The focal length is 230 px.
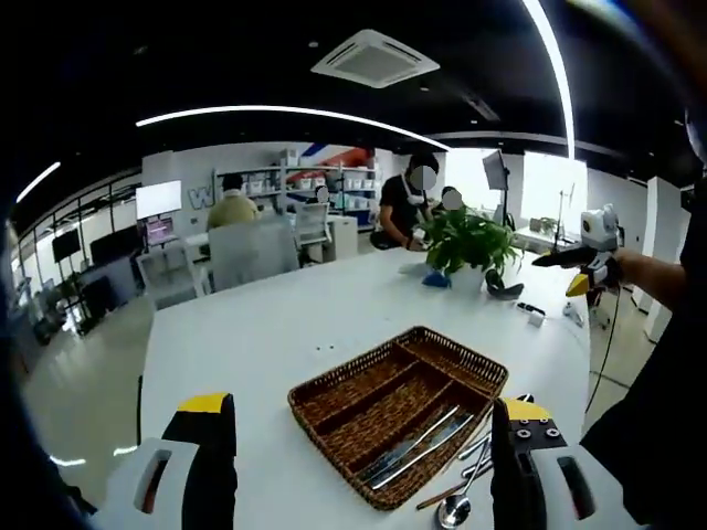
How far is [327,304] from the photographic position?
762mm

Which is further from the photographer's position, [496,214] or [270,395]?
[496,214]

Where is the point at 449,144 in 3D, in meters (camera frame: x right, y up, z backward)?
(1.994, 3.491, -4.658)

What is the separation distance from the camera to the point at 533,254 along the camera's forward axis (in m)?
1.516

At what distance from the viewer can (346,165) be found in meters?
4.777

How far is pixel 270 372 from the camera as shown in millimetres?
460

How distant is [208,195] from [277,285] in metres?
3.937

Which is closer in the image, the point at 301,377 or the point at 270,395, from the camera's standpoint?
the point at 270,395

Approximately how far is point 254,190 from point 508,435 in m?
4.667

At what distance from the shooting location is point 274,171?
3.879 meters

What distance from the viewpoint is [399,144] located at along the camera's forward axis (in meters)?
5.125

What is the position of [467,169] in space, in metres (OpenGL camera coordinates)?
(2.340, 2.743, -4.569)

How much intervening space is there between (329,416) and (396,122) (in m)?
5.181

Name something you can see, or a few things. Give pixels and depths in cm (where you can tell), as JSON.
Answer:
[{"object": "brown wicker cutlery basket", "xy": [331, 403], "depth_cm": 38.6}, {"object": "potted plant", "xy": [470, 241], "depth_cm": 72.1}, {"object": "white table", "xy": [243, 331], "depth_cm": 59.6}, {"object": "spoon", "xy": [452, 509]}]

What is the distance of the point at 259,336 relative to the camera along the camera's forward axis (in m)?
0.584

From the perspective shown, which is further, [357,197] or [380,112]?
[357,197]

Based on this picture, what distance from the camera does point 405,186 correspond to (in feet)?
5.085
